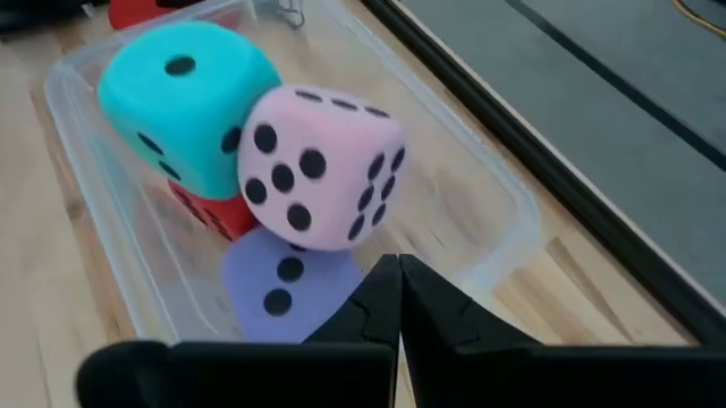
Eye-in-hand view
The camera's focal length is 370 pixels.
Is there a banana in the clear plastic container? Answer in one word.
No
Is the surface at [65, 44] more in the foreground than the pink die at [323, 164]? Answer yes or no.
No.
I'd like to know the distance between the surface at [481, 275] and the surface at [99, 137]. (in millimeters)
Approximately 402 mm.
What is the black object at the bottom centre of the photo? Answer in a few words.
A gripper
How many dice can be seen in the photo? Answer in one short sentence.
There are four dice.
How far apart, point to point, are the lavender die at [285, 285] and the pink die at [323, 164]? (in millimeters)
Approximately 85 mm.
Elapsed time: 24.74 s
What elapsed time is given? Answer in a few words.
24.74 s
What depth would a depth sensor at the camera report for the lavender die at [285, 285]? (in millimeters)
Approximately 229 mm.
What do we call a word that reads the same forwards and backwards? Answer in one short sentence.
It is called a palindrome.
